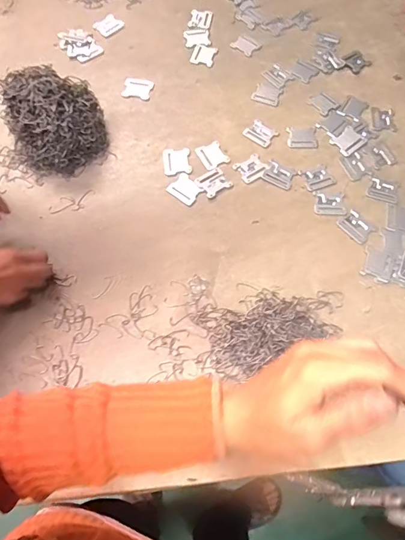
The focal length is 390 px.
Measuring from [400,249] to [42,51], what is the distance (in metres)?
0.779

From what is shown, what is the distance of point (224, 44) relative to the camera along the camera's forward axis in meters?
0.800

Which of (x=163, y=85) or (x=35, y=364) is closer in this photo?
(x=35, y=364)

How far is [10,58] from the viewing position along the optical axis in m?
0.769

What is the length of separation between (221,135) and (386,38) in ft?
1.407

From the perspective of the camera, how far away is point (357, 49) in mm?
780

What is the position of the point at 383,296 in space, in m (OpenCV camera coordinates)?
(0.266, 0.039, 0.567)

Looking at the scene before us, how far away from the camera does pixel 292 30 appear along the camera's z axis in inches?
31.90

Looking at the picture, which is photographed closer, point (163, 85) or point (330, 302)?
point (330, 302)

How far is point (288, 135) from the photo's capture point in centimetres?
69.1

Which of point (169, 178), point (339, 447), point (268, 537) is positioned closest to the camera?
point (339, 447)

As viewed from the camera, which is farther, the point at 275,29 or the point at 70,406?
the point at 275,29

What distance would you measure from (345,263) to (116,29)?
2.271 ft

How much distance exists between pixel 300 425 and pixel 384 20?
0.925 m

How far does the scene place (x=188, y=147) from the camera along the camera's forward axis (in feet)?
2.240

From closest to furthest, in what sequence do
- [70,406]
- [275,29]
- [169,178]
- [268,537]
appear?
[70,406] → [169,178] → [275,29] → [268,537]

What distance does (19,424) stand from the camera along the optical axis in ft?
0.919

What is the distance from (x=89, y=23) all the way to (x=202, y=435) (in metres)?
0.904

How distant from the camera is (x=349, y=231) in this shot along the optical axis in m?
0.611

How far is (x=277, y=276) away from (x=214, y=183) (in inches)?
7.65

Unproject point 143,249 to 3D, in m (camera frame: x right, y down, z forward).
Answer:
(-0.092, -0.031, 0.603)

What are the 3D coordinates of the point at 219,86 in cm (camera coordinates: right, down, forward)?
(3.3, -35.6, 75.0)

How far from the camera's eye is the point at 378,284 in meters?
0.574
